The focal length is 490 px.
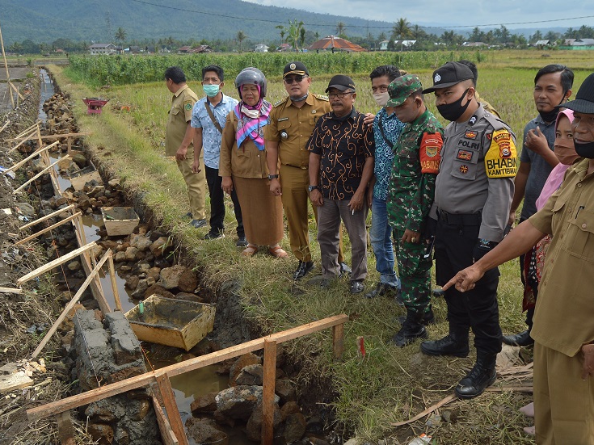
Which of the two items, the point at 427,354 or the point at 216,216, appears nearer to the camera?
the point at 427,354

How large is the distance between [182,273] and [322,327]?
9.53ft

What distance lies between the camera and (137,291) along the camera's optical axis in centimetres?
596

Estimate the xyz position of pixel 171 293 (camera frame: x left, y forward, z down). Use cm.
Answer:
(145, 573, 83)

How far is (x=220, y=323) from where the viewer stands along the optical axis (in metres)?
5.16

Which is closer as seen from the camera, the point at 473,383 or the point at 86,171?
the point at 473,383

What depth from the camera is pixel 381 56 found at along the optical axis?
3506cm

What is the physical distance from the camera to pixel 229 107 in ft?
18.6

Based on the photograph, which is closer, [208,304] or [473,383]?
[473,383]

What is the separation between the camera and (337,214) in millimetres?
4284

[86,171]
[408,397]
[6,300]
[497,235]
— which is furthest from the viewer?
[86,171]

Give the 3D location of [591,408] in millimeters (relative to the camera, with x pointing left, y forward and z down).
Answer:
(-1212, 1934, 764)

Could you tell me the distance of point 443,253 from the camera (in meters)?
3.08

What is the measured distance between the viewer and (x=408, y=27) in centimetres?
6984

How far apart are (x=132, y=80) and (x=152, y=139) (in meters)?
16.6

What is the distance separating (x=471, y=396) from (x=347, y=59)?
3257 cm

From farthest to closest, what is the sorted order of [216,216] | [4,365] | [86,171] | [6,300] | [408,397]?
[86,171] → [216,216] → [6,300] → [4,365] → [408,397]

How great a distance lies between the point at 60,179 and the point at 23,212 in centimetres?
406

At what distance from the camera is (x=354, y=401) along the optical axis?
3.29 meters

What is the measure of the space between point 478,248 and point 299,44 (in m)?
59.8

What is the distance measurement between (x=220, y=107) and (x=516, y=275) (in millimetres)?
3689

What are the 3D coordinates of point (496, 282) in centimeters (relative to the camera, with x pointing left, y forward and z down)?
(-121, 288, 36)

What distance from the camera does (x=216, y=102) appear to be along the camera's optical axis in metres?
5.68
